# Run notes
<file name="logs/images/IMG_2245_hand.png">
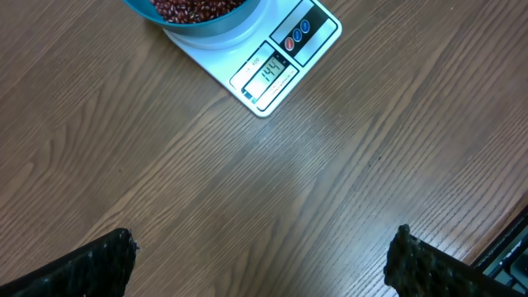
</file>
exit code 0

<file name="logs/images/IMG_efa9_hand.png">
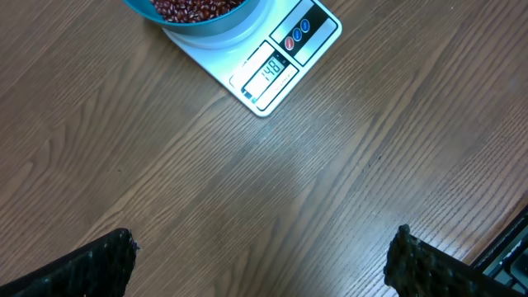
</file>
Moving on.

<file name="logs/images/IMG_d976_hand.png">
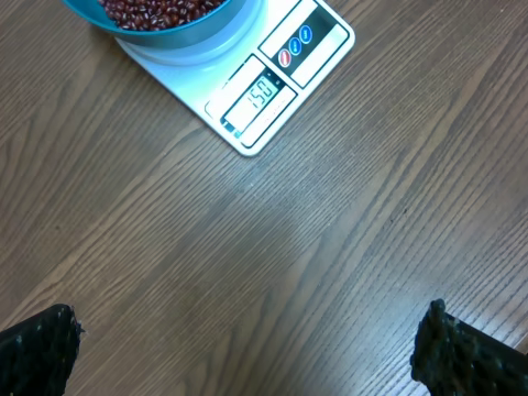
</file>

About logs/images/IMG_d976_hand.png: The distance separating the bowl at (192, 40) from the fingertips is 245 millimeters.
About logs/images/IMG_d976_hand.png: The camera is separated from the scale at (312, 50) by 322 millimeters.
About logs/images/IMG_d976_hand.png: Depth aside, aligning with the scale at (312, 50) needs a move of 54 millimeters to the right and 51 millimeters up.
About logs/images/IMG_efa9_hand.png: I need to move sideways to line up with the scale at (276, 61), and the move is 14 millimeters to the right.
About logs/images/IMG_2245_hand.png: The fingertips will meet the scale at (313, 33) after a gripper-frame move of 59 millimeters to the right, 56 millimeters up and 281 millimeters forward.
